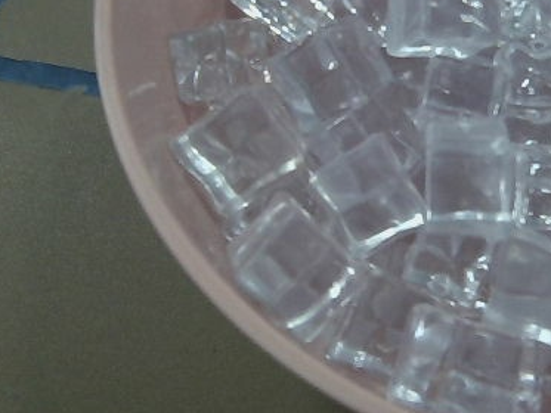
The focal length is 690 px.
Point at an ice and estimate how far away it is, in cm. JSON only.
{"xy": [290, 267], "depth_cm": 14.2}
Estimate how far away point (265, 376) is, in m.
0.203
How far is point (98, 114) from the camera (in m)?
0.238
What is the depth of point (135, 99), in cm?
14.8
